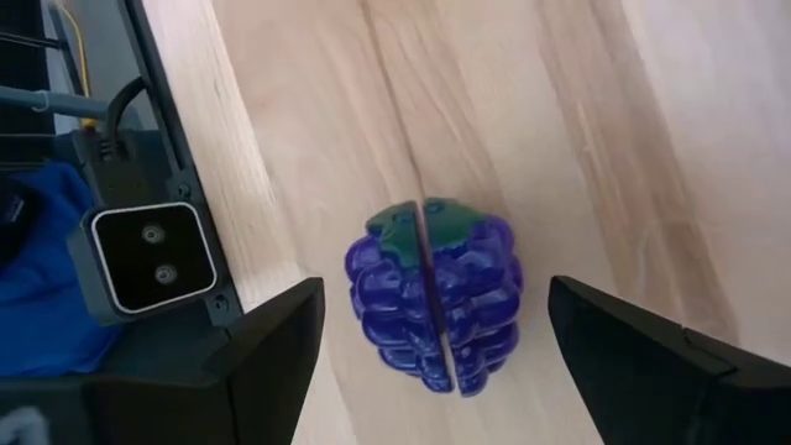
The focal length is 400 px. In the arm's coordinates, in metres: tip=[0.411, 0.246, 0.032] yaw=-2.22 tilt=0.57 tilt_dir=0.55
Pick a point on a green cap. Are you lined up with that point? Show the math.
Green cap: pixel (455, 223)
Where the gripper would land: (435, 293)
Gap right in the image ≈ 0.005 m
Gap up in the image ≈ 0.020 m
Image right, in the arm's axes = (cos(yaw), sin(yaw)) = (cos(-2.22), sin(-2.22)) = (-0.605, -0.797)
Image up, in the arm's axes = (-sin(yaw), cos(yaw)) = (0.797, -0.605)
Move = gap right × image right + gap up × image up = 0.005 × (-0.605, -0.797) + 0.020 × (0.797, -0.605) = (0.013, -0.016) m
Goal = tip + move = (0.411, 0.246) + (0.013, -0.016) = (0.424, 0.230) m
Distance to move = √(0.013² + (-0.016)²) = 0.021 m
Lined up (within 0.02 m)? 0.021 ≥ 0.02, so no
